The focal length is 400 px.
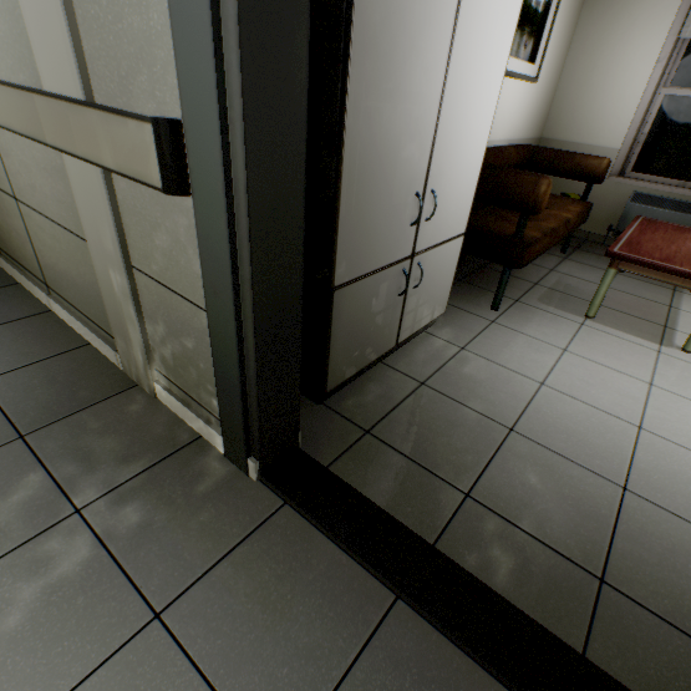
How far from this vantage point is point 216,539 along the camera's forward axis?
4.40 feet

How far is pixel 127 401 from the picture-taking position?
1.86 metres

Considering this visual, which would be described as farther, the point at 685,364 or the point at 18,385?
the point at 685,364

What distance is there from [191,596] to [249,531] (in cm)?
25

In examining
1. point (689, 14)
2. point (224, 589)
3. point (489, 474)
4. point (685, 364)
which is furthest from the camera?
point (689, 14)

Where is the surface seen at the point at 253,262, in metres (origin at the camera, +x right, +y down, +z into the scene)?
(-0.24, -0.22, 1.07)

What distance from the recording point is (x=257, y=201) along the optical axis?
3.29 feet

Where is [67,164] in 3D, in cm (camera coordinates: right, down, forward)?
(-101, -66, 150)

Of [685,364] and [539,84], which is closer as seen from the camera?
[685,364]

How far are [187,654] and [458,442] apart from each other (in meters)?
1.25

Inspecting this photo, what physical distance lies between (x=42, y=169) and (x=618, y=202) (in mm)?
5281

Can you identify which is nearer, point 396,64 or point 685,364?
point 396,64

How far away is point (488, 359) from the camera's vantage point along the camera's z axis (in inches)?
94.8

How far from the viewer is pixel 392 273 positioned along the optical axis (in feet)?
6.16

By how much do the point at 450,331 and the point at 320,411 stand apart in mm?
1182

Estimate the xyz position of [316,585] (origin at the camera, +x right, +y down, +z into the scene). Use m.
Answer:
(-0.09, 0.75, 1.24)

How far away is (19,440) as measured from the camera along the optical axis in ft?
5.35

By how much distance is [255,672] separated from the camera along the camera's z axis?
1046 mm

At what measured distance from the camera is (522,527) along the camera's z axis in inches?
57.6

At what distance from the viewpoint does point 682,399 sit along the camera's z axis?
2.22m

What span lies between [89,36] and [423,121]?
111 centimetres

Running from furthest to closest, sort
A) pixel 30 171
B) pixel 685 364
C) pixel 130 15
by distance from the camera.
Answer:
pixel 685 364 > pixel 30 171 > pixel 130 15

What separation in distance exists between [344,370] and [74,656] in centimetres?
130
